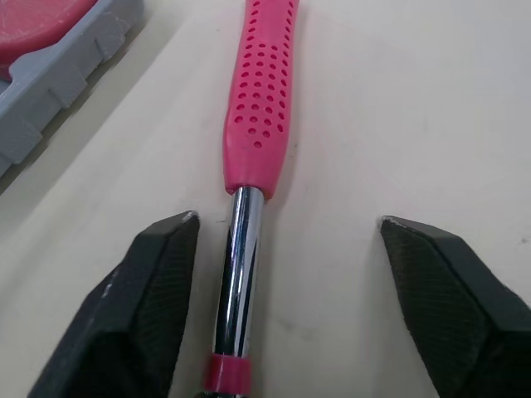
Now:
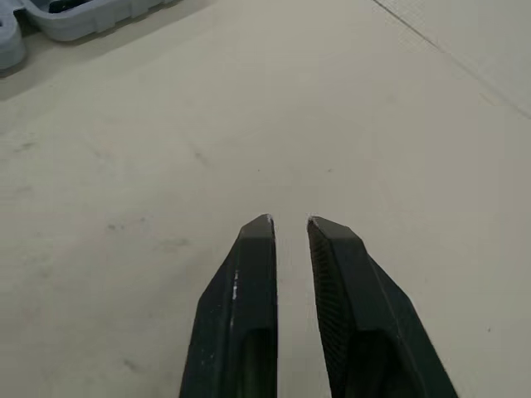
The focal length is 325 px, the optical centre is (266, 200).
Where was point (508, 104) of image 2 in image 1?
out of view
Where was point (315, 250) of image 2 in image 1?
on the gripper
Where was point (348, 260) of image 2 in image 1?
on the gripper
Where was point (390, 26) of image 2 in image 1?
out of view
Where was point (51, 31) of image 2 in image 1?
out of view
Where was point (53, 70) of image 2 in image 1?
out of view
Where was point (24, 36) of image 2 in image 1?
out of view
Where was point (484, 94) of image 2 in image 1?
out of view
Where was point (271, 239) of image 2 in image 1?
on the gripper
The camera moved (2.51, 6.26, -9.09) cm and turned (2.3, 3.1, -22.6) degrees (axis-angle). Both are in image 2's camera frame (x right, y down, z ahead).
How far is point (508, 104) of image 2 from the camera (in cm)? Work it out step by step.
Match in image 1: out of view, so can't triangulate
Depth ≈ 24.7 cm
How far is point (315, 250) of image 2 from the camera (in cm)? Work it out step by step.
Match in image 1: it moves with the camera, so can't triangulate
Depth ≈ 8.6 cm
